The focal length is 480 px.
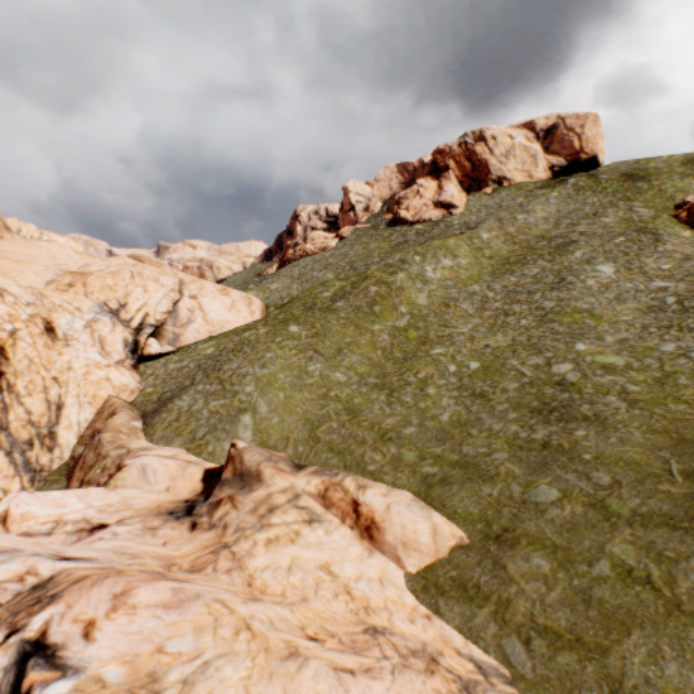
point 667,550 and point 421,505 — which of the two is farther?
point 421,505

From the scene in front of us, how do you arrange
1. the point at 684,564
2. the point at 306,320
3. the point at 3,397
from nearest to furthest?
the point at 684,564 → the point at 3,397 → the point at 306,320

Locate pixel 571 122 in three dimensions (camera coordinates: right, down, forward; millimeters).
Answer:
(35641, -36005, 77727)

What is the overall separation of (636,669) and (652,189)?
65549 millimetres

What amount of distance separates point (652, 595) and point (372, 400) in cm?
1899

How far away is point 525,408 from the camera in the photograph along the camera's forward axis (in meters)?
28.1

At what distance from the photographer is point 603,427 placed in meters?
24.4

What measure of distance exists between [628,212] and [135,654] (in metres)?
65.9

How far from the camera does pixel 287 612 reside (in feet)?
40.2

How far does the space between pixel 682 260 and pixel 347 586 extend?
43573 mm

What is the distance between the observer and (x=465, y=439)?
87.1 ft

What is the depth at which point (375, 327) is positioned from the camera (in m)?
40.5

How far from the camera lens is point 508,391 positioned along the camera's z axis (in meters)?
30.4

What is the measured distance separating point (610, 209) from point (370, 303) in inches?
1471

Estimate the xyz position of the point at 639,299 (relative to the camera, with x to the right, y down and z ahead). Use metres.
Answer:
(22.72, -3.83, 39.01)

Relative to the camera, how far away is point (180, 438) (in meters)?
27.8

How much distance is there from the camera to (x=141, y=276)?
4112cm

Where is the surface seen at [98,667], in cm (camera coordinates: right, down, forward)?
(-440, 564, 840)

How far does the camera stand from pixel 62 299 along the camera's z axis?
1378 inches

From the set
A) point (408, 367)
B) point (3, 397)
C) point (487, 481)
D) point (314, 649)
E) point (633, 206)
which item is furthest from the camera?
point (633, 206)

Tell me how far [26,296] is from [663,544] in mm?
34905

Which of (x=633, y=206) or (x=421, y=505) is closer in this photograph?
(x=421, y=505)

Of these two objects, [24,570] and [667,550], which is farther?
[667,550]
